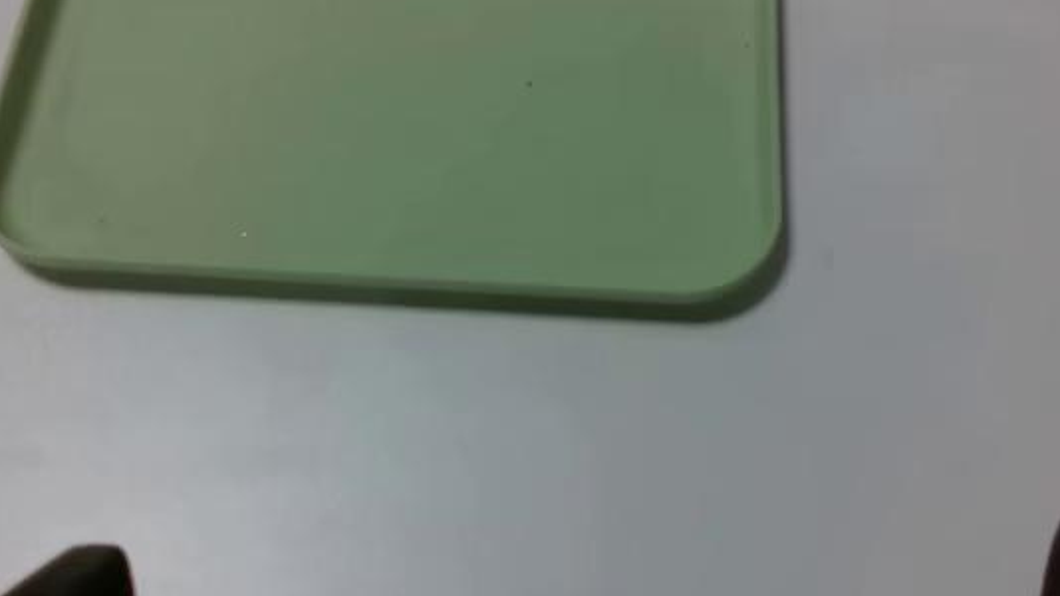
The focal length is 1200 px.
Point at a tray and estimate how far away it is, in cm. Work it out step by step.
Pixel: (388, 70)
Edge pixels: (4, 79), (779, 79)
Size in the image = 779 - 4 = 775 px
Real size ≈ 26.1 cm
Depth = focal length · real size / size in the image = 1200 · 26.1 / 775 = 40.4 cm
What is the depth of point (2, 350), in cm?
37.5
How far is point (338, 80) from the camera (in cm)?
41.4
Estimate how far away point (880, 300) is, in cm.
37.5
